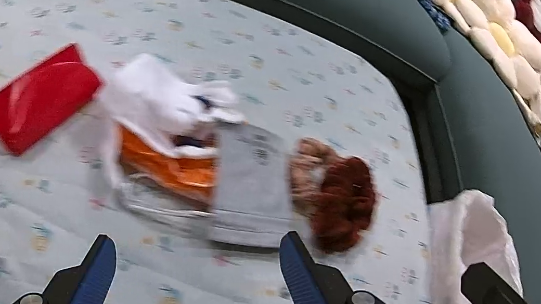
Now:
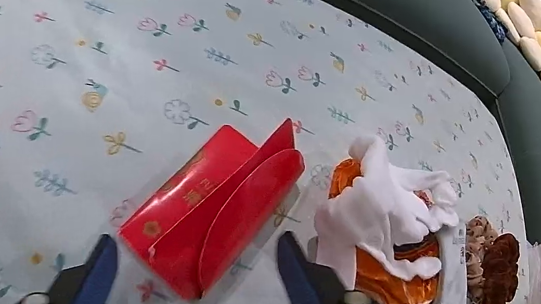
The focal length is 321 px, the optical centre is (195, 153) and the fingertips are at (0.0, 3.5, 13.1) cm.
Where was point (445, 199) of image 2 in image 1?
[222, 100]
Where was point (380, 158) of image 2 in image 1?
[142, 66]
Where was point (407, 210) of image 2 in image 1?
[170, 102]
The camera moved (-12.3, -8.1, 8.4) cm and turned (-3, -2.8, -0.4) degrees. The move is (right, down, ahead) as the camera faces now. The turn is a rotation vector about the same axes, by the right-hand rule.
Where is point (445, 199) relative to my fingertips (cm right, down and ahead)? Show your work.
Same point in image 1: (222, 100)
Lens distortion: too large to triangulate
Depth by eye ≈ 15.6 cm
Right of the camera ≈ 15.8 cm
Down from the camera ≈ 3.0 cm
Offset = (right, down, depth) − fingertips = (15.8, 3.0, 15.6) − (0.0, 3.5, 13.1) = (15.8, -0.5, 2.5) cm
Between the fingers? no
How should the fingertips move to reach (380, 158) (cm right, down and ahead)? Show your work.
Same point in image 1: (142, 66)
Lens distortion: too large to triangulate
Depth by eye ≈ 14.6 cm
Right of the camera ≈ 9.5 cm
Down from the camera ≈ 0.3 cm
Offset = (right, down, depth) − fingertips = (9.5, 0.3, 14.6) − (0.0, 3.5, 13.1) = (9.5, -3.2, 1.5) cm
Between the fingers? no
